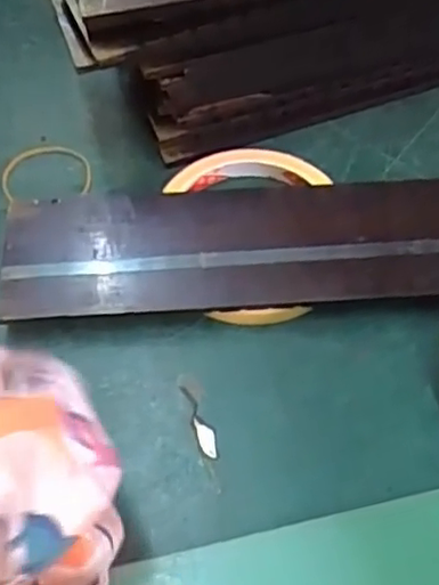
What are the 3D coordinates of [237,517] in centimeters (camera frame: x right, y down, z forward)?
(0.7, 8.6, 27.0)

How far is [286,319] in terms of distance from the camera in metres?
0.32

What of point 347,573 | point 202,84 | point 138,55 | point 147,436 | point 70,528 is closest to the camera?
point 70,528

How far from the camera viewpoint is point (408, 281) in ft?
1.01

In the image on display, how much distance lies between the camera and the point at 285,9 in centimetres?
32.4

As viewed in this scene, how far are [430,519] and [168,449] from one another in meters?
0.11

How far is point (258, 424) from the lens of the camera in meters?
0.29

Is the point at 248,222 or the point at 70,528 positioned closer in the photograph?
the point at 70,528

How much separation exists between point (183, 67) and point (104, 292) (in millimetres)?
113

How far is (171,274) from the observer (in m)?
0.31

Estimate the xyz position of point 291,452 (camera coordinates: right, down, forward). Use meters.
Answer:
(0.029, 0.064, 0.285)

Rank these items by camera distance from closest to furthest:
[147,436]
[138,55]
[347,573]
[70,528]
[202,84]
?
[70,528] → [347,573] → [147,436] → [138,55] → [202,84]

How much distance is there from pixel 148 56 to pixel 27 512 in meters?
0.21

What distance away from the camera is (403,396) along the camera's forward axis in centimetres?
29.9

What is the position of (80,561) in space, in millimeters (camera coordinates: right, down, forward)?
(-41, 80, 210)

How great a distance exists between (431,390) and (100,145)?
0.678 feet

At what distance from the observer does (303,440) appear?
287 mm

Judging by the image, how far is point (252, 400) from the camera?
0.30m

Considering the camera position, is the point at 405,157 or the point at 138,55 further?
the point at 405,157

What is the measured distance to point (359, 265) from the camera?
317 millimetres

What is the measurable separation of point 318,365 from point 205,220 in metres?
0.09

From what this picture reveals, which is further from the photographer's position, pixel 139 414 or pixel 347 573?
pixel 139 414

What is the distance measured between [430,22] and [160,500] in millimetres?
269
